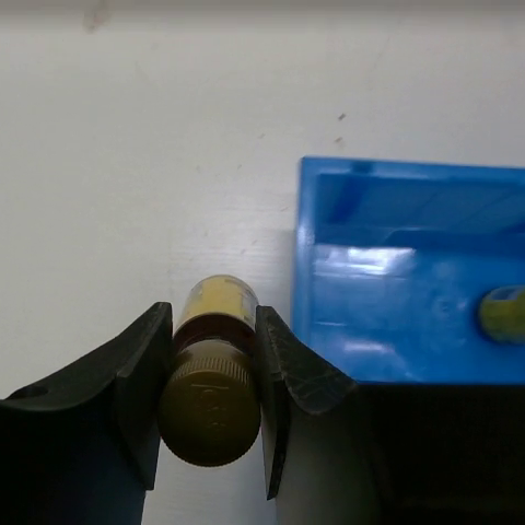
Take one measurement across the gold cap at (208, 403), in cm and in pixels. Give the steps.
Actual size ≈ 3.0 cm
Opposite edges: (208, 340), (208, 465)
Apparent size = 465 - 340 = 125 px
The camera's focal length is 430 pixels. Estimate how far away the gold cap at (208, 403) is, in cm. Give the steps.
Depth = focal length · actual size / apparent size = 430 · 3.0 / 125 = 10.3 cm
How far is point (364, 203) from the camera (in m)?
0.299
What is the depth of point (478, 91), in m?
0.364
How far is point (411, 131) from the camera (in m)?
0.365
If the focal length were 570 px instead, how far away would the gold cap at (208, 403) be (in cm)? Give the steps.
Depth = focal length · actual size / apparent size = 570 · 3.0 / 125 = 13.7 cm
